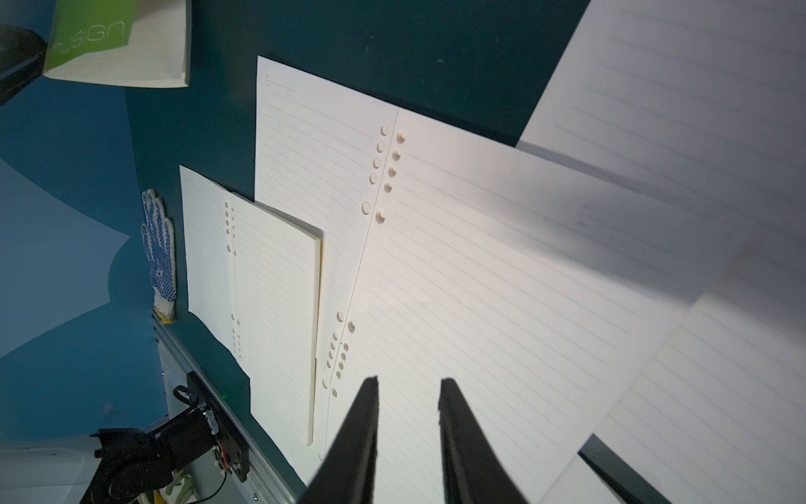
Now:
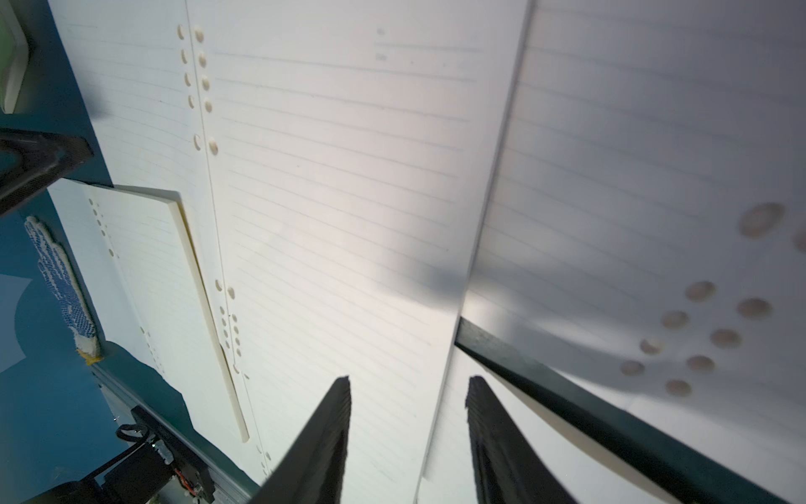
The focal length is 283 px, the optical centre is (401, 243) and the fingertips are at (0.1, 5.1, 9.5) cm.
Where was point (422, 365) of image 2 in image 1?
[541, 458]
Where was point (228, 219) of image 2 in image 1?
[373, 273]
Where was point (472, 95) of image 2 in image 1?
[664, 285]
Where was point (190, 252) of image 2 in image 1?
[317, 280]
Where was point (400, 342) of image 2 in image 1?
[521, 431]
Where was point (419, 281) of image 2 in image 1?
[562, 394]
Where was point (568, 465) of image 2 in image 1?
out of view
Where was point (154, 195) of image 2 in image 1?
[299, 226]
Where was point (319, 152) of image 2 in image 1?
[492, 262]
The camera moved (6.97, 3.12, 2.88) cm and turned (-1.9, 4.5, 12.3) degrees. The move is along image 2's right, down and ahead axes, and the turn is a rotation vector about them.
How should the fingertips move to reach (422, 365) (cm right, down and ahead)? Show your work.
Match in image 1: (541, 458)
Lens distortion: small
Without the rotation = (541, 458) rotated by (1.9, -4.5, -12.3) degrees = (550, 406)
Shift in x = 550 - 422 = 128 px
Pixels from centre = 550 - 401 = 149 px
Depth = (focal length * move right - pixels from centre * move ahead) / shift = (283 * 6.97 - 149 * 2.88) / 128 = (1972.51 - 429.12) / 128 = 1543.39 / 128 = 12.1 cm
Right of the camera ~ 0.9 cm
Down from the camera ~ 4.9 cm
From the fingertips = (right, down, depth) - fingertips = (0.9, 4.9, 12.1) - (0.1, 5.1, 9.5) = (0.8, -0.2, 2.6) cm
Between the fingers? no
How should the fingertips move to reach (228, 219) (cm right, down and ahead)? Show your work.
Match in image 1: (373, 273)
Lens distortion: small
Without the rotation = (373, 273) rotated by (1.9, -4.5, -12.3) degrees = (357, 272)
Shift in x = 357 - 228 = 129 px
Pixels from centre = 357 - 401 = -44 px
Depth = (focal length * move right - pixels from centre * move ahead) / shift = (283 * 6.97 - (-44) * 2.88) / 129 = (1972.51 - (-126.72)) / 129 = 2099.23 / 129 = 16.3 cm
Right of the camera = (x - centre x) * depth / focal length = (228 - 401) * 16.3 / 283 = -10.0 cm
Down from the camera = (y - centre y) * depth / focal length = (219 - 243) * 16.3 / 283 = -1.4 cm
From the fingertips = (right, down, depth) - fingertips = (-10.0, -1.4, 16.3) - (0.1, 5.1, 9.5) = (-10.1, -6.5, 6.8) cm
Between the fingers? no
